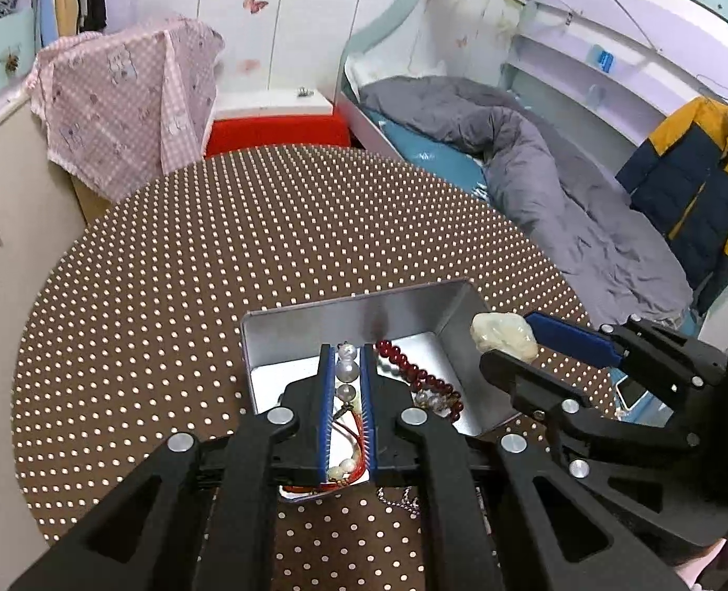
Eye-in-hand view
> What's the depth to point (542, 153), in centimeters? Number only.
84.5
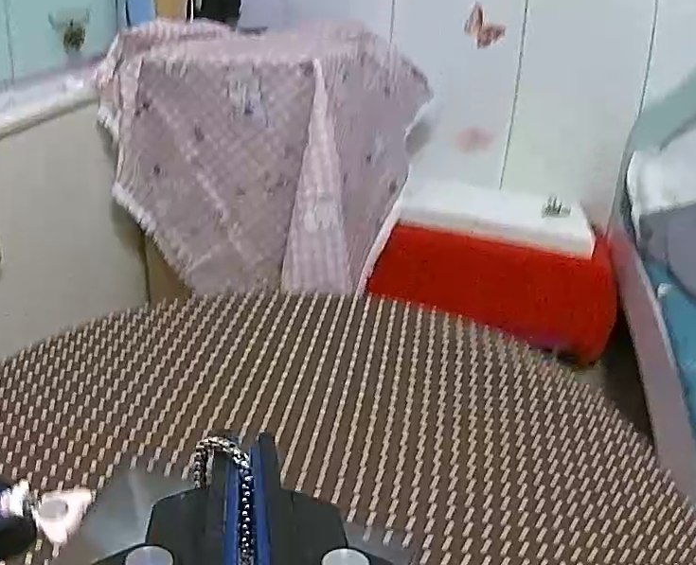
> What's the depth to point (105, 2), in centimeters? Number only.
113.7
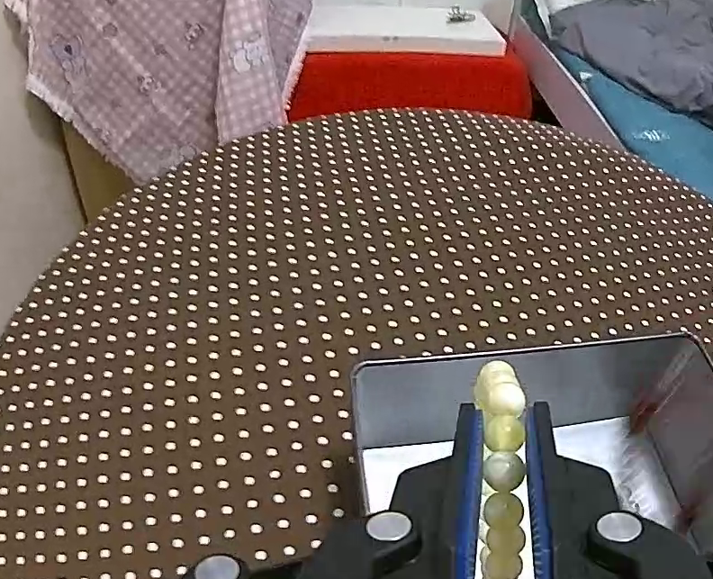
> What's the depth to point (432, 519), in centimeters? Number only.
8.6
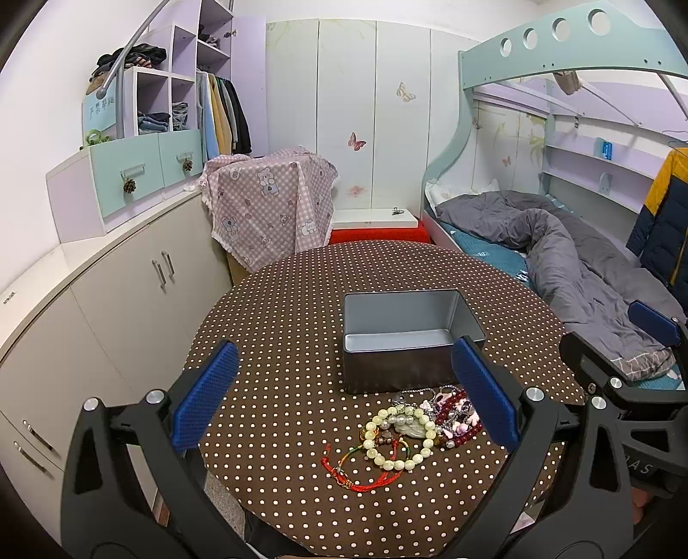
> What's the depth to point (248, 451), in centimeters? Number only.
18.9
